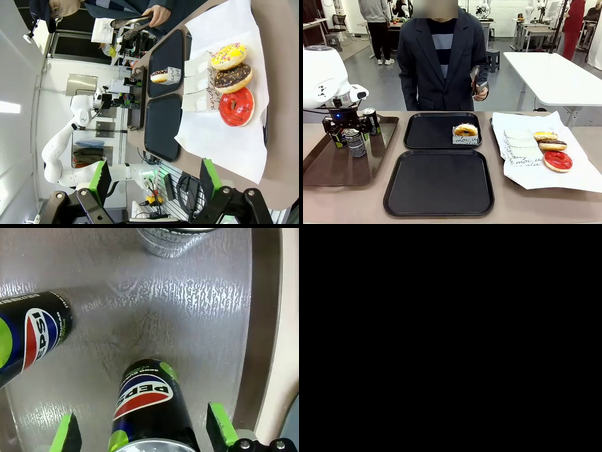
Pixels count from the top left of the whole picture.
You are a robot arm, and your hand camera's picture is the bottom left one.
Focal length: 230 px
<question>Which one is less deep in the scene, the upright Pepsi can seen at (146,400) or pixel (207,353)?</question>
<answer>upright Pepsi can seen at (146,400)</answer>
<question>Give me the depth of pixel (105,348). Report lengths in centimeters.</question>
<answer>21.2</answer>
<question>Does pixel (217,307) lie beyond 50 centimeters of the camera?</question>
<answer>no</answer>
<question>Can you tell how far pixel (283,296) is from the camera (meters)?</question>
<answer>0.203</answer>
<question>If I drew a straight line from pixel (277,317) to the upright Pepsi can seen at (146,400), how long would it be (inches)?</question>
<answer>5.2</answer>
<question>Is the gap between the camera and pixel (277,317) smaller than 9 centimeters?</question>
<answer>no</answer>
